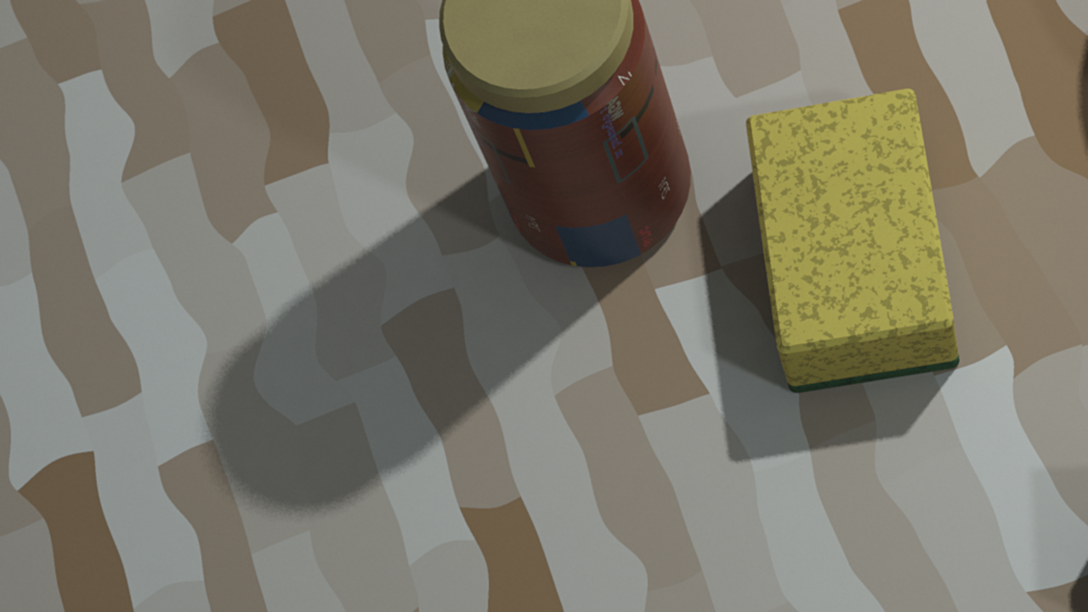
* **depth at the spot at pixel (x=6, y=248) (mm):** 1125
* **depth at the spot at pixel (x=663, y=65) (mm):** 1104
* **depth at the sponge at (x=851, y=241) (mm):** 1016
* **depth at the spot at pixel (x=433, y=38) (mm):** 1128
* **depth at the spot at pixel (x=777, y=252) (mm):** 1020
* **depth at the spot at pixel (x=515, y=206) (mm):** 1045
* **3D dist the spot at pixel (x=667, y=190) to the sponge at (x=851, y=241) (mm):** 73
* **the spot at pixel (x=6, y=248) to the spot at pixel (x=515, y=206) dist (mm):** 214
